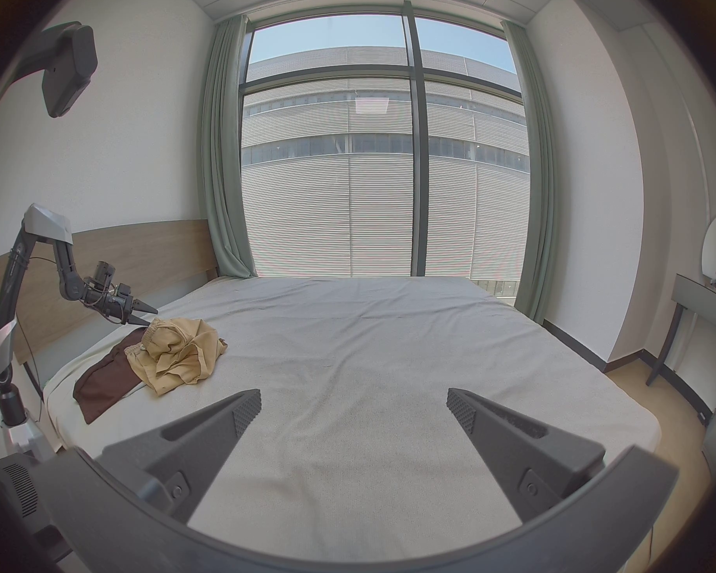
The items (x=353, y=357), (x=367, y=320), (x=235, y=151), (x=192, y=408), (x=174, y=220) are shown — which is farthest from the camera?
(x=235, y=151)

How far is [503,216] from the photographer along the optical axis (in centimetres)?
133.7

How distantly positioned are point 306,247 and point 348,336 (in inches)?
40.95

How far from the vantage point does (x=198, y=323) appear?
0.594 meters

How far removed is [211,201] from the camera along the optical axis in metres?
1.214

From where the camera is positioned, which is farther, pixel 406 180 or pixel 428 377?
pixel 406 180

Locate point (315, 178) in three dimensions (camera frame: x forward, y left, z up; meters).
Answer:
(1.391, 0.317, 0.810)

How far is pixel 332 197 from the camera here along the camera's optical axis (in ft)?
4.707

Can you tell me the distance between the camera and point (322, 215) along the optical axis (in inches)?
57.80

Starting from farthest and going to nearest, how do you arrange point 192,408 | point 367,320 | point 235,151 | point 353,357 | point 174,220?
point 235,151, point 174,220, point 367,320, point 353,357, point 192,408

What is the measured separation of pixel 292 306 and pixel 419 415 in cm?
73.1

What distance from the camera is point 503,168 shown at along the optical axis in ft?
4.071

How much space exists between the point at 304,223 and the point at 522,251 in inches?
70.41

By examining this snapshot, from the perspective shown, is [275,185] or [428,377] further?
[275,185]

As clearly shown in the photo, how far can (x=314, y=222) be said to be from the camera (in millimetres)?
1478

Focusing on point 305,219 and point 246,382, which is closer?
point 246,382

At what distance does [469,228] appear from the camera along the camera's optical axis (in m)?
1.388

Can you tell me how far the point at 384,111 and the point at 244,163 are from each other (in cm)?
115.8

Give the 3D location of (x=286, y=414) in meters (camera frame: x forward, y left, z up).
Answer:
(0.364, 0.148, -0.267)

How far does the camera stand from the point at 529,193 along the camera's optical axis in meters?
1.217

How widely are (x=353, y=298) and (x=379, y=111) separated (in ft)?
4.679

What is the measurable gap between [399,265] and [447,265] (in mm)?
376

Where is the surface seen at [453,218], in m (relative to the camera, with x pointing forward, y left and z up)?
(1.375, -0.705, 0.499)
